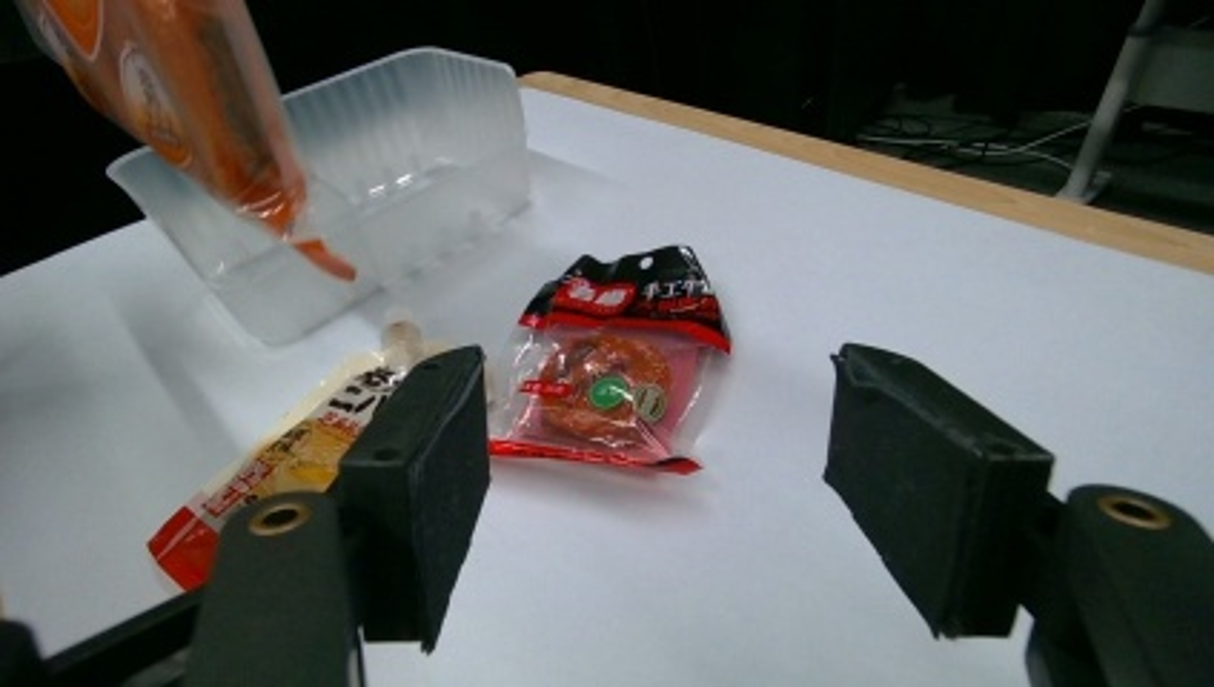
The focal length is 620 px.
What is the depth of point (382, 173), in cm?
49.6
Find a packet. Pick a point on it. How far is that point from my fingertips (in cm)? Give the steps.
Where the fingertips would meet: at (655, 379), depth ≈ 11.2 cm
Packet: at (622, 344), depth ≈ 30.2 cm
Ahead = object depth − fingertip depth = 30.2 − 11.2 = 19.0 cm
Right of the fingertips ≈ -0.1 cm
Down from the fingertips ≈ -0.6 cm
Total distance = √(ahead² + right² + down²) = √(19.0² + (-0.1)² + (-0.6)²) = 19.0 cm
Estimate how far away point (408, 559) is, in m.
0.069
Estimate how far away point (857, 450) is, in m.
0.092
